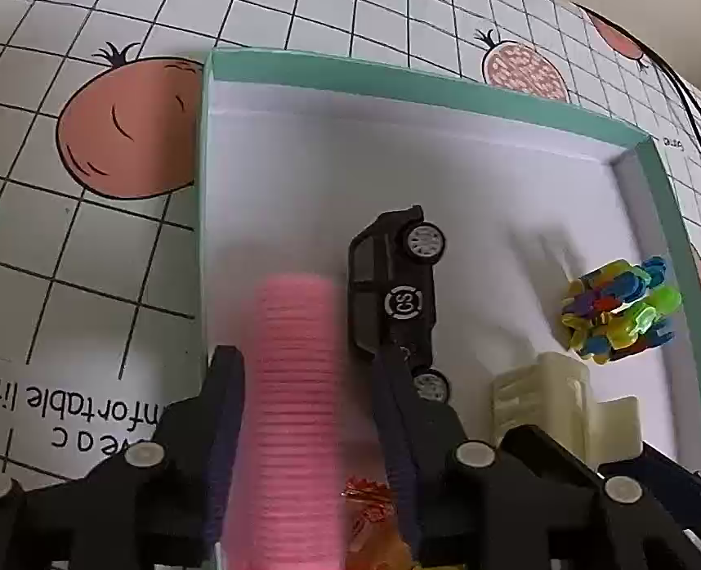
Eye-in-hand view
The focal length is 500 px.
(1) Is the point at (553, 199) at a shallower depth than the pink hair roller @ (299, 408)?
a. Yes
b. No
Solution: b.
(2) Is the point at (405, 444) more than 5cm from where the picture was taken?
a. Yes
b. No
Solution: a.
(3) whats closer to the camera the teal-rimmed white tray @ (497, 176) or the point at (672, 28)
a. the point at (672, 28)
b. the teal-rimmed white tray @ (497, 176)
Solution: b.
